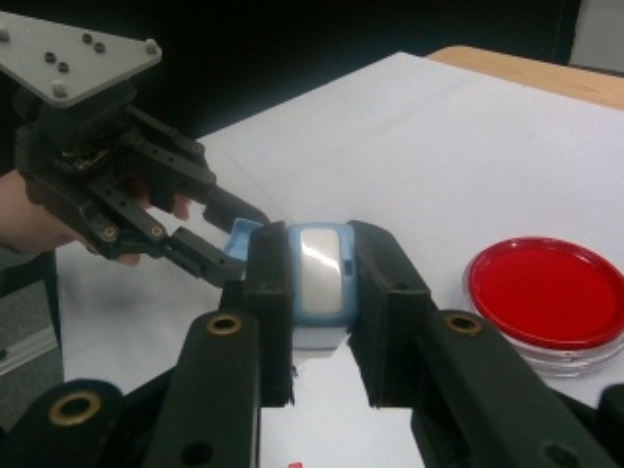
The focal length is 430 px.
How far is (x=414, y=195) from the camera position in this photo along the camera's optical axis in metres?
0.354

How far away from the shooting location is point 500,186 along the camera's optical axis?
34.2 centimetres

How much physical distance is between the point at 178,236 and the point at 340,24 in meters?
0.563

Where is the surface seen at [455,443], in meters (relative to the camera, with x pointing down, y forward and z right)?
(0.032, 0.067, 0.022)

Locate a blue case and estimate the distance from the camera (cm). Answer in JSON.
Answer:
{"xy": [318, 273], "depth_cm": 9.0}

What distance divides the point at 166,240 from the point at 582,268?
0.222 metres

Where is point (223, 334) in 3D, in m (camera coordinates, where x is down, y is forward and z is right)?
(0.016, 0.068, -0.014)

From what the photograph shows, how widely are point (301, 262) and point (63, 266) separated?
0.353 meters

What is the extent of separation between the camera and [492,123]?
0.414 m

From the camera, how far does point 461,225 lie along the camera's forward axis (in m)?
0.318

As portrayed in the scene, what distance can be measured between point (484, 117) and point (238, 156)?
0.823 feet

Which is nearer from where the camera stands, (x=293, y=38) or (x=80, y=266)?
(x=80, y=266)

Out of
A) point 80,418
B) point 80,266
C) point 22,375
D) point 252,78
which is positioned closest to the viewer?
point 80,418

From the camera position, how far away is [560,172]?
0.342 metres

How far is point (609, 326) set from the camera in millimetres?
212

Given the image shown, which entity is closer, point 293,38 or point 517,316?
point 517,316

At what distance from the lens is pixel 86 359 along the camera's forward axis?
28.2 cm

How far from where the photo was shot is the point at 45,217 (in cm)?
22.9
